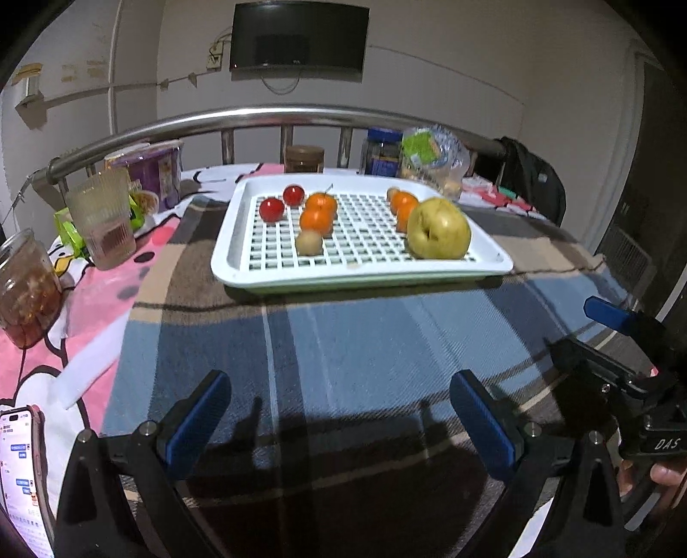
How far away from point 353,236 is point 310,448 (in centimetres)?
22.9

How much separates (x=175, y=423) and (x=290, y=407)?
9.7cm

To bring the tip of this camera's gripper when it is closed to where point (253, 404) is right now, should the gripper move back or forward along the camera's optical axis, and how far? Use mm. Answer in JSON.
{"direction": "forward", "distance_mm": 23}

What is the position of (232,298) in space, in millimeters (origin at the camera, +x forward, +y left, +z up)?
(220, 95, -2)

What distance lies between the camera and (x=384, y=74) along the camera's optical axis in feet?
3.917

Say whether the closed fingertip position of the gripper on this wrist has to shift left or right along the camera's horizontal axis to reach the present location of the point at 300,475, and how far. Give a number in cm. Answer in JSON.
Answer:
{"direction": "left", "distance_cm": 2.2}

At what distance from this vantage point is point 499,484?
0.117m

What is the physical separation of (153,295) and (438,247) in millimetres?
269

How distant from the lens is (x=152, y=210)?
323mm

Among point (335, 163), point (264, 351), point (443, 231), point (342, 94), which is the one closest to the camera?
point (264, 351)

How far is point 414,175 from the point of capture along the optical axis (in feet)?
1.525

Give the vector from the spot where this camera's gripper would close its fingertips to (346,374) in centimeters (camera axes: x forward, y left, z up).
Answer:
(4.9, -0.5, -2.1)

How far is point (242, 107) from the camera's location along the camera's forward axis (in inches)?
18.13

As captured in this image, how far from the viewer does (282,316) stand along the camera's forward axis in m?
0.213

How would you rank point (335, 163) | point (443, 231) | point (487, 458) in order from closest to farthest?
point (487, 458) → point (443, 231) → point (335, 163)

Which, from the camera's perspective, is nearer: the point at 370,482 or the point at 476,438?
the point at 476,438

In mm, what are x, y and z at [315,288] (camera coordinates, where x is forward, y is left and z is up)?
(225, 21, 6)

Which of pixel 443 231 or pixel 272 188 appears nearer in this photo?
pixel 443 231

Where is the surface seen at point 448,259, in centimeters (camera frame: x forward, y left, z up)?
(24.2, -10.6, 3.6)

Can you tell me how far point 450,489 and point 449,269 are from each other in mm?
182

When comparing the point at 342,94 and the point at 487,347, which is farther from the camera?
the point at 342,94

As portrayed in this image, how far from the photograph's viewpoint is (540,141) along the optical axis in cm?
136.6

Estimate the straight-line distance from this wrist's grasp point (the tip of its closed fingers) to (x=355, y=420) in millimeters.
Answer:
51

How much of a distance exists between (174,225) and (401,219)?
0.304 metres

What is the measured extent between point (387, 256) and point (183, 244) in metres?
0.231

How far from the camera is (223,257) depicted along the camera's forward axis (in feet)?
0.677

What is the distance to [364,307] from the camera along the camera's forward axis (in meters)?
0.231
